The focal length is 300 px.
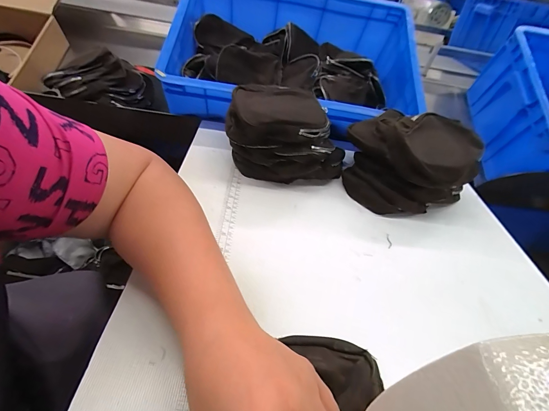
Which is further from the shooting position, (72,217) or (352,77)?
(352,77)

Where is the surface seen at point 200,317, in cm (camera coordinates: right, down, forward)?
(-5.3, 8.1, 21.5)

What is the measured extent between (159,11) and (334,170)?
775 mm

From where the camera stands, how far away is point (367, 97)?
0.715 meters

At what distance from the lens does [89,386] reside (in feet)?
0.794

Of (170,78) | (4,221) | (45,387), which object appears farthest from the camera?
(170,78)

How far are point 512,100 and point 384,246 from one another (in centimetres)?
63.1

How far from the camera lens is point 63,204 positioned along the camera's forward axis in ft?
0.813

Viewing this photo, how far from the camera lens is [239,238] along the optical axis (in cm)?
38.3

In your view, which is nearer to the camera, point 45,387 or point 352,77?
point 45,387

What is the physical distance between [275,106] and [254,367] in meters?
0.359

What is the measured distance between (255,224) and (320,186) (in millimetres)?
147

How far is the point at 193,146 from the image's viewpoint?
0.531m

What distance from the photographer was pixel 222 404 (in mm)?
178

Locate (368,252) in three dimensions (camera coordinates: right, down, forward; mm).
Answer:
(127, 63, 400)

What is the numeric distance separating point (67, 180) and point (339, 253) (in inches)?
12.13

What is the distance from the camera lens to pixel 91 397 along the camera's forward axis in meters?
0.238

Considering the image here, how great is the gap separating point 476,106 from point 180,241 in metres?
0.950

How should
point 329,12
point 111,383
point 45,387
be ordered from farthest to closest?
point 329,12
point 45,387
point 111,383

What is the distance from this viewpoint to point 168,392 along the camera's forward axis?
242mm

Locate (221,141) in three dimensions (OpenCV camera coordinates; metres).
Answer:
(-0.098, -0.119, 0.551)

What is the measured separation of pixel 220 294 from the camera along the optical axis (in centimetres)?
23.6

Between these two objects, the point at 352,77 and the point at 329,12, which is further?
the point at 329,12
